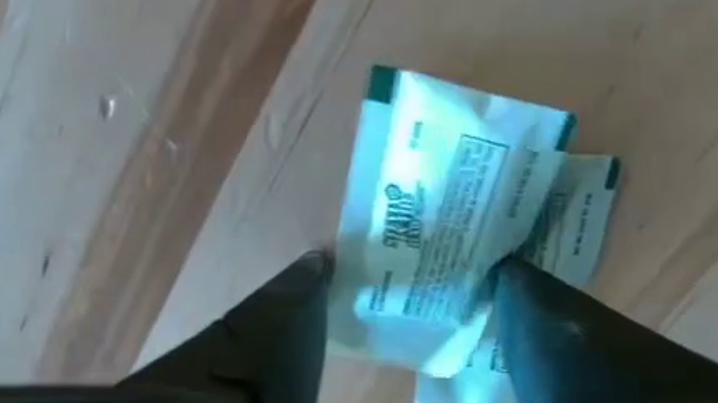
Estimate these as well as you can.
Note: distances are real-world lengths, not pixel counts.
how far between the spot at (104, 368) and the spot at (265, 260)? 0.044 m
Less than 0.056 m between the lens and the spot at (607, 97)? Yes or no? no
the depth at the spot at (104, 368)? 0.117 m
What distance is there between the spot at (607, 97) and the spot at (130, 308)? 0.102 m
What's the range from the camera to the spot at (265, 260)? 0.108 m
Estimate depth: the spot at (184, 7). 0.089 m
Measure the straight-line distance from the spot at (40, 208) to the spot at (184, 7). 0.048 m
